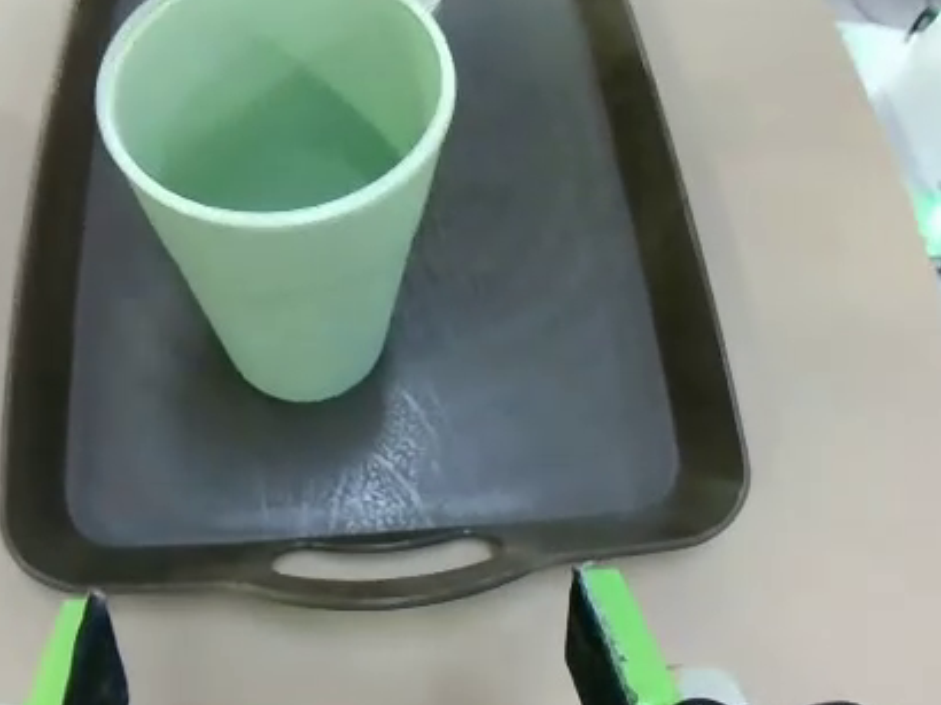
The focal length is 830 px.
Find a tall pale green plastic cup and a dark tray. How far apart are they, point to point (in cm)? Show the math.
Tall pale green plastic cup: pixel (276, 95), depth ≈ 25.5 cm
Dark tray: pixel (547, 416), depth ≈ 33.8 cm
Difference in the image plane ≈ 14.7 cm
Depth difference = 33.8 - 25.5 = 8.3 cm
Distance = sqrt(difference in the image plane^2 + depth difference^2) = sqrt(14.7^2 + 8.3^2) = 16.9 cm
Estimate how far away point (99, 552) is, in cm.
29.8
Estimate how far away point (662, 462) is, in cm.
33.3
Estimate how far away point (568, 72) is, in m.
0.412
